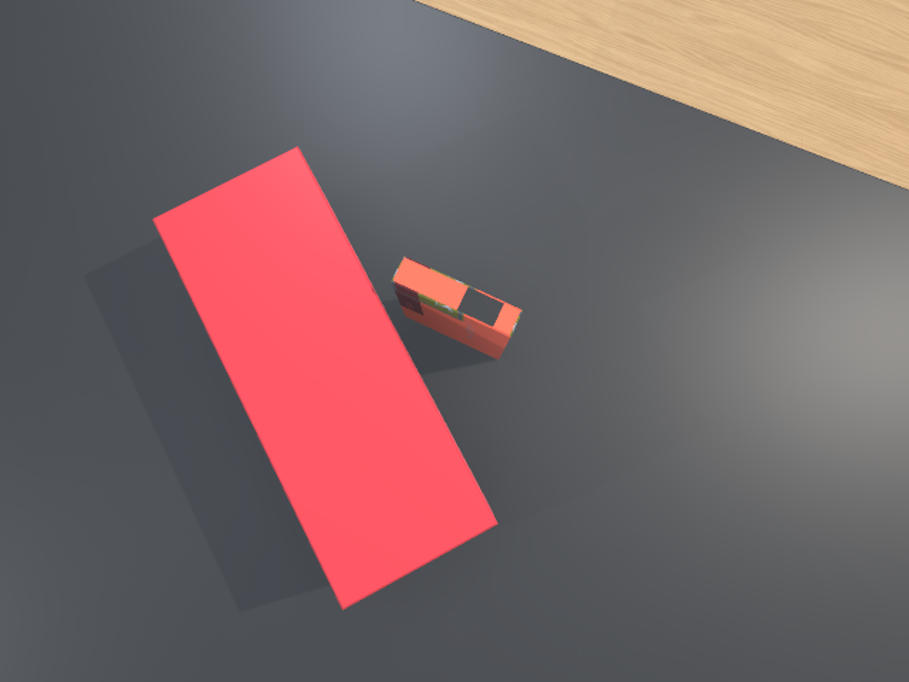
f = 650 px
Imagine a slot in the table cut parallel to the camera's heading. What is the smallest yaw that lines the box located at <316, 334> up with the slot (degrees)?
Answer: 26
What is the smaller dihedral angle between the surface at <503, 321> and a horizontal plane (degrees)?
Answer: 1
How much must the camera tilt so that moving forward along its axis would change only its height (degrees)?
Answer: 8
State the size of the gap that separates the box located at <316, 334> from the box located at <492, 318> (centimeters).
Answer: 0.8
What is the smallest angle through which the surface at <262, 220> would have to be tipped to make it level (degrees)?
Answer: 0
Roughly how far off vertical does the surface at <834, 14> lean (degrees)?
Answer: 90
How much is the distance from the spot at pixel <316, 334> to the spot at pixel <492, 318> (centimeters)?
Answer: 7.6
